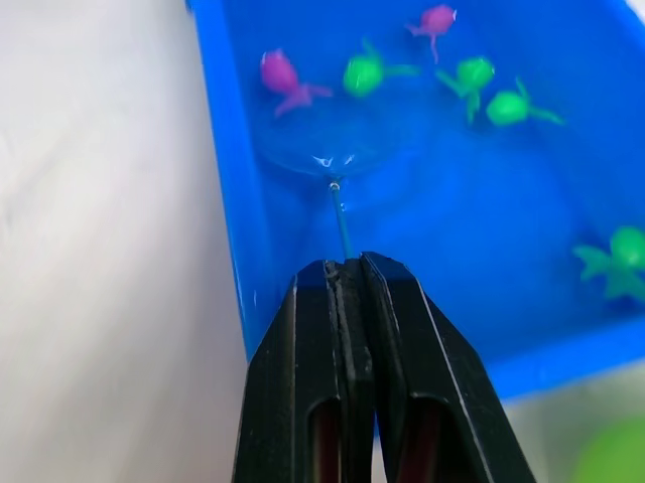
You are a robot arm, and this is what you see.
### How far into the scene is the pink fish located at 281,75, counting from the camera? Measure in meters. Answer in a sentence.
In this image, the depth of the pink fish located at 281,75 is roughly 0.187 m.

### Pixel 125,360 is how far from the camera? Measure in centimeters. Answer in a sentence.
The distance from the camera to pixel 125,360 is 15.9 cm.

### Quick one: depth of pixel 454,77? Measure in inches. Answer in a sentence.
Looking through the camera, pixel 454,77 is about 8.2 in away.

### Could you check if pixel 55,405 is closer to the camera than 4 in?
nope

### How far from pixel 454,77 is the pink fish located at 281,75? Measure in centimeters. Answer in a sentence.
The distance of the pink fish located at 281,75 from pixel 454,77 is about 9.2 cm.

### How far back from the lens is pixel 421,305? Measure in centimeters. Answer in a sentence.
From the viewpoint of this photo, pixel 421,305 is 6.9 cm away.

